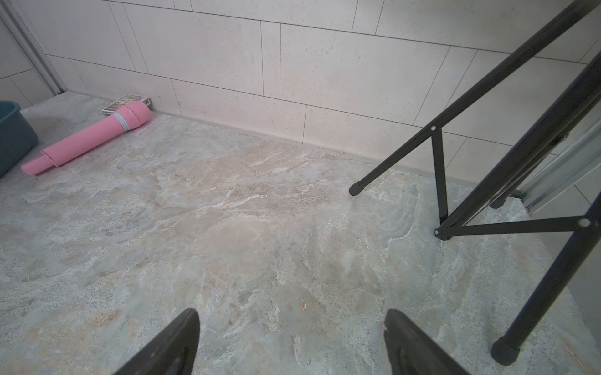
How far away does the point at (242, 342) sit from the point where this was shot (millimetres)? 234 millimeters.
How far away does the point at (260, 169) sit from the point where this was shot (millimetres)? 421 millimeters.
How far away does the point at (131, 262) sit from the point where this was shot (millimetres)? 288 millimeters.
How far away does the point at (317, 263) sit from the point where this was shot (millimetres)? 297 millimeters.
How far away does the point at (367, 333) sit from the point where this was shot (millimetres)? 244 millimeters.
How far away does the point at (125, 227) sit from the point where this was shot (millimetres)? 323 millimeters.
